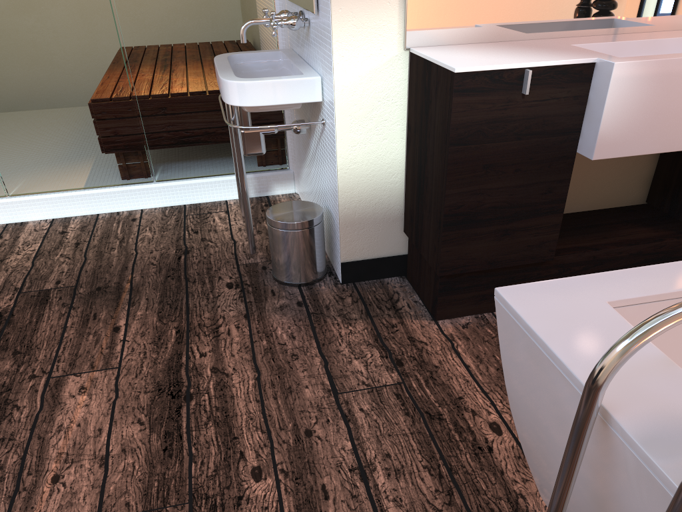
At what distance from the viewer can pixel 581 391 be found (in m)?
0.76

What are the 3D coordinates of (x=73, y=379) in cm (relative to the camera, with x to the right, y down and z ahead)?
(-83, 31, 184)

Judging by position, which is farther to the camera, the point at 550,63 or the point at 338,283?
the point at 338,283

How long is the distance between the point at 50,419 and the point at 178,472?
0.46 m

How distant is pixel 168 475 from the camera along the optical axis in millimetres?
1514

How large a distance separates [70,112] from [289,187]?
109 cm

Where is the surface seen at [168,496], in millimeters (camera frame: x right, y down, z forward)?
(-426, 535, 1459)

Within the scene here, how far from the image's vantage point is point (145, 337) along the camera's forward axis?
79.7 inches

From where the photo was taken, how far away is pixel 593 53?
1.69 meters

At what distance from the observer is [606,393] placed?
738 millimetres

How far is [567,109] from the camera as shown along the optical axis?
66.6 inches

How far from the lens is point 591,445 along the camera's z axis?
0.80 m

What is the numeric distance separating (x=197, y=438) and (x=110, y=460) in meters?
0.23

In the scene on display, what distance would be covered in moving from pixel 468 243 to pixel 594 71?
599 millimetres

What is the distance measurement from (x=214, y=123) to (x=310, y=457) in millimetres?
1891

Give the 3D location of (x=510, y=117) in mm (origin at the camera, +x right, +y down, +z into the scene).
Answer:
(478, -458, 1664)

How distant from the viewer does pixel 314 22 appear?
2.02 meters

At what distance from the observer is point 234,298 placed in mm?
2231

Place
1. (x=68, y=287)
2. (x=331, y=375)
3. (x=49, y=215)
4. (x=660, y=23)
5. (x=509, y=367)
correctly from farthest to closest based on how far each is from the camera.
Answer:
1. (x=49, y=215)
2. (x=68, y=287)
3. (x=660, y=23)
4. (x=331, y=375)
5. (x=509, y=367)

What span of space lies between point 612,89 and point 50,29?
2253 millimetres

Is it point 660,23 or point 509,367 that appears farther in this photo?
point 660,23

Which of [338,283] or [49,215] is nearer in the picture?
[338,283]

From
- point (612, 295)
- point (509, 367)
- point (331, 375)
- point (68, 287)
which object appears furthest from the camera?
point (68, 287)
